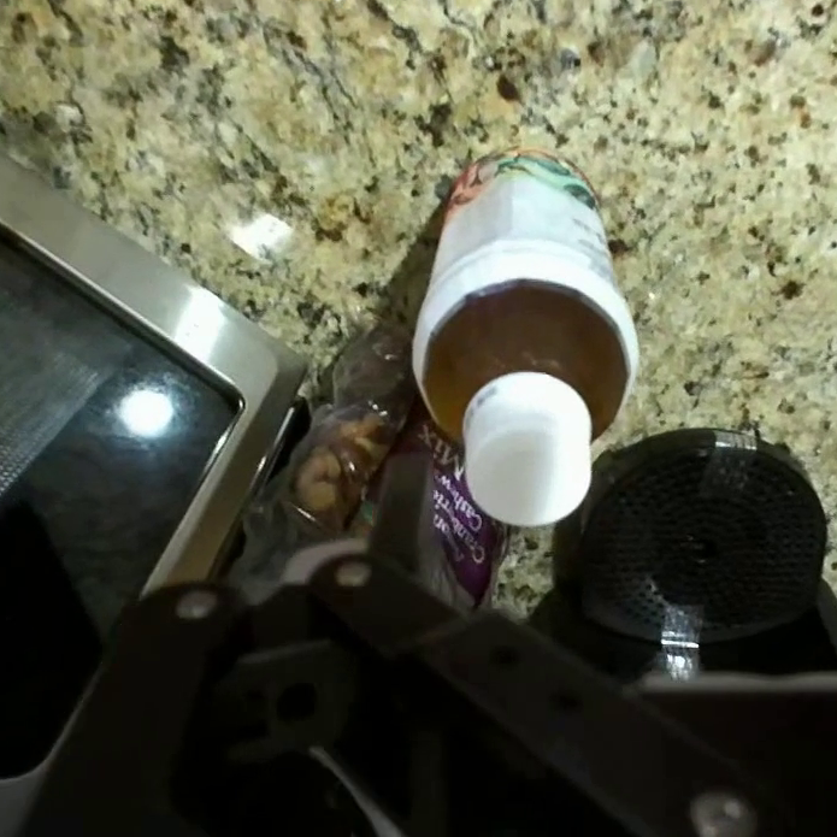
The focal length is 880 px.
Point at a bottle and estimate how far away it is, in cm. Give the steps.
Pixel: (525, 353)
Opposite edges: (415, 370), (628, 308)
Apparent size = sqrt((628 - 415)**2 + (370 - 308)**2) = 222 px
Real size ~ 6.3 cm
Distance from the camera = focal length * real size / apparent size = 880 * 6.3 / 222 = 25.0 cm
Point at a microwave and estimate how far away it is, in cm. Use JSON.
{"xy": [17, 407], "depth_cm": 26.9}
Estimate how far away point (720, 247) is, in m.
0.394
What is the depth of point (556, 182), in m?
0.326
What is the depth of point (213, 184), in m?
0.381
